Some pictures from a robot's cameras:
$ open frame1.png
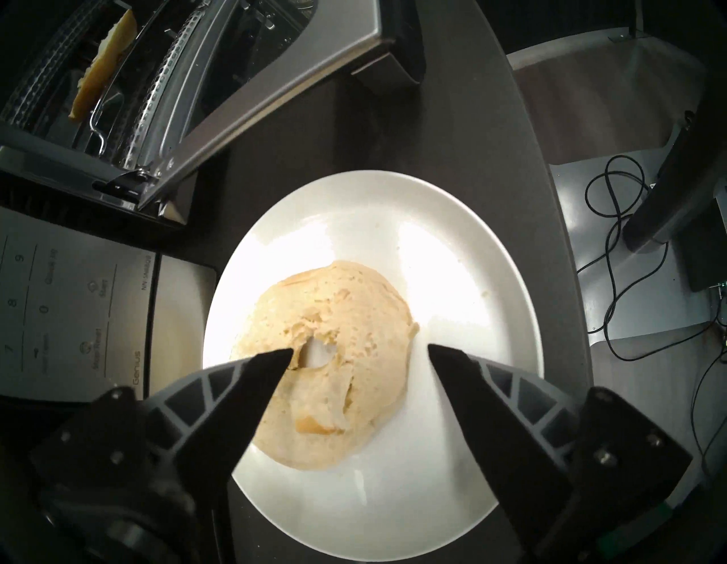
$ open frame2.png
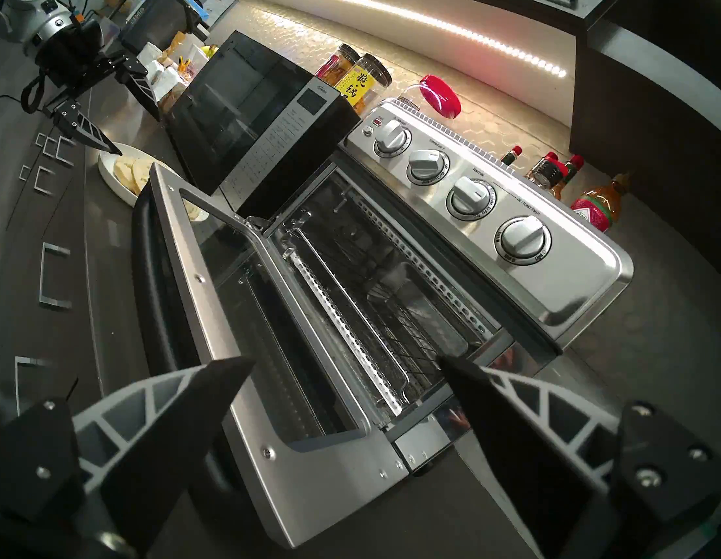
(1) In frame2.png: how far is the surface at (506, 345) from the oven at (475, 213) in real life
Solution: 13.5 cm
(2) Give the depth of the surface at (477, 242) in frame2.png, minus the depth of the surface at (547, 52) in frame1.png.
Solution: -59.0 cm
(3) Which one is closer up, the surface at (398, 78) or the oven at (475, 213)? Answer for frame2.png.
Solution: The oven at (475, 213)
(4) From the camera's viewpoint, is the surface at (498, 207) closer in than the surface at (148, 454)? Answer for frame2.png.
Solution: Nope
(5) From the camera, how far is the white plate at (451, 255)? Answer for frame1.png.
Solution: 11.8 cm
